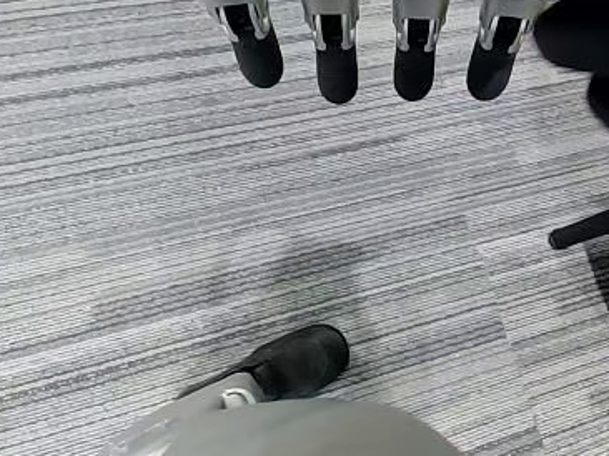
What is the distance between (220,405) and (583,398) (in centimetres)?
44.2

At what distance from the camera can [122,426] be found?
538 mm

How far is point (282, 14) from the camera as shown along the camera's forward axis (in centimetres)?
63.5

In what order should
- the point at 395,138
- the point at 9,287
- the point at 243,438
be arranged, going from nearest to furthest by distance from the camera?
the point at 243,438 < the point at 9,287 < the point at 395,138

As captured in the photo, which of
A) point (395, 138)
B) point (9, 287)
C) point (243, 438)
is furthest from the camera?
point (395, 138)

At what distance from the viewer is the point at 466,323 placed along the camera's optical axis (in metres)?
0.57

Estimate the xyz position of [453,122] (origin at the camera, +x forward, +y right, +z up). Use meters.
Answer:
(0.618, 0.184, 0.130)

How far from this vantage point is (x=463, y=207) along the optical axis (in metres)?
0.60

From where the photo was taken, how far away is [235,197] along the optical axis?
1.919 feet

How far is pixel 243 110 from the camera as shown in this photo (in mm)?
605

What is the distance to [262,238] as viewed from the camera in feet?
1.90

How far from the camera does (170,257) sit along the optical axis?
56.9 centimetres

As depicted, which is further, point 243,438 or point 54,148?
point 54,148

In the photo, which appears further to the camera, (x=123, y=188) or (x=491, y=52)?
(x=123, y=188)

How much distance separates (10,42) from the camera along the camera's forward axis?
602mm

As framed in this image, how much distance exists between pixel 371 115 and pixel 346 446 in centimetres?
53.3

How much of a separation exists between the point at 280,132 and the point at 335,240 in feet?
0.46

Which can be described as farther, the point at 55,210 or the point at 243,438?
the point at 55,210

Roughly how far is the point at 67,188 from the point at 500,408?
516 millimetres

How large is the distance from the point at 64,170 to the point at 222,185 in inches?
6.35

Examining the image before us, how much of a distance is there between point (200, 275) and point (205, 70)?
23.7cm

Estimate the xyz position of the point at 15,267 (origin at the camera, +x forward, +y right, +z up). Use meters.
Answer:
(0.558, -0.283, -0.037)

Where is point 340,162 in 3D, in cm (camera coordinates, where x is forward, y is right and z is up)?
(60.1, 4.2, 7.7)
